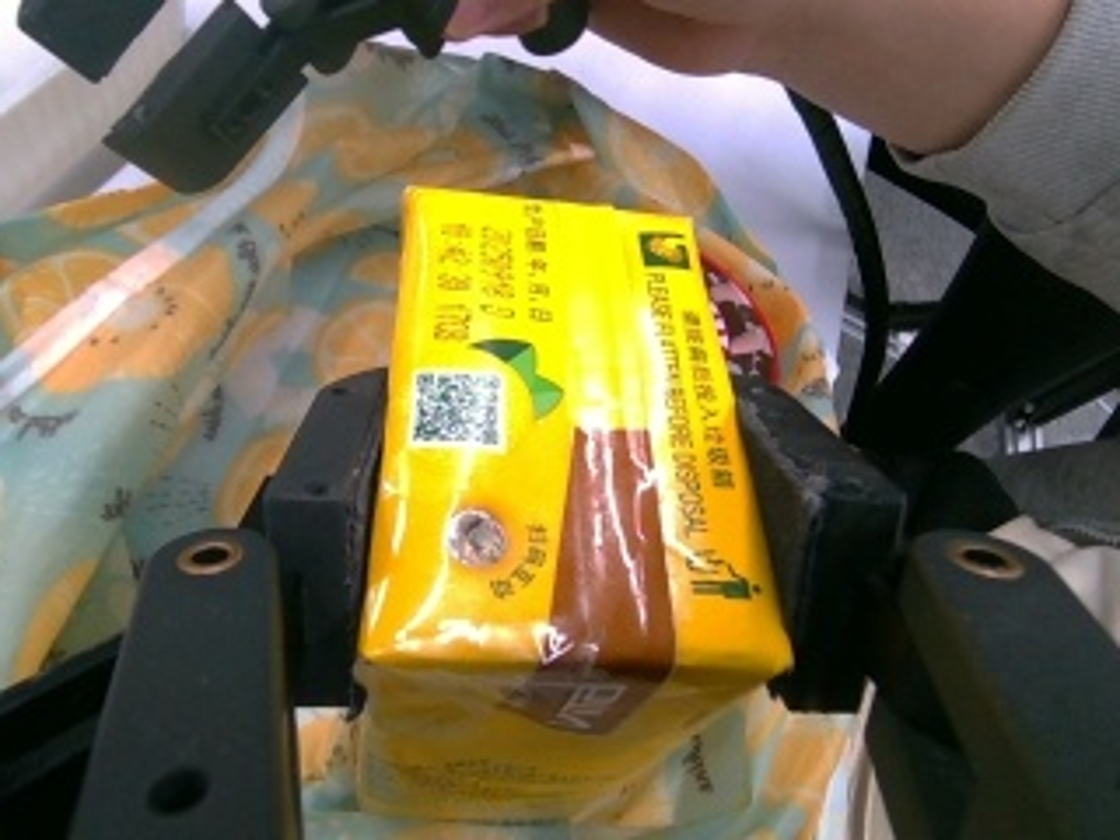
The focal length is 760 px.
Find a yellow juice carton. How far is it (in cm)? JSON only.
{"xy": [575, 624], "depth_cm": 7.2}
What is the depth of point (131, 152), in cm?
15.5
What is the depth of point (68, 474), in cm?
13.5
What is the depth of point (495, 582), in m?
0.07
